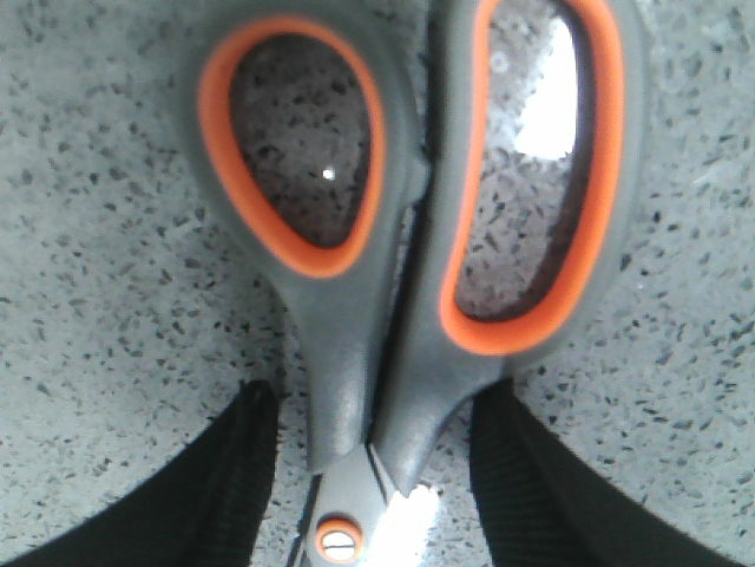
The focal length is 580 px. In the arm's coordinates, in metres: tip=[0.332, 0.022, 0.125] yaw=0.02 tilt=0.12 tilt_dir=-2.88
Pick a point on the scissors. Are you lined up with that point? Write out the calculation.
Scissors: pixel (431, 354)
Going straight down, the gripper lands at: (377, 419)
Error right in the picture ≈ 0.009 m
Error up in the picture ≈ 0.016 m
Picture right, in the arm's axes = (cos(yaw), sin(yaw)) = (cos(0.02), sin(0.02)) = (1.000, 0.020)
Picture up, in the arm's axes = (-sin(yaw), cos(yaw)) = (-0.020, 1.000)
Move = error right · picture right + error up · picture up = 0.009 · (1.000, 0.020) + 0.016 · (-0.020, 1.000) = (0.009, 0.016) m
New position = tip + move = (0.332, 0.022) + (0.009, 0.016) = (0.341, 0.038) m
Length of the move = √(0.009² + 0.016²) = 0.018 m
Lined up (within 0.02 m)? 0.018 < 0.02, so yes
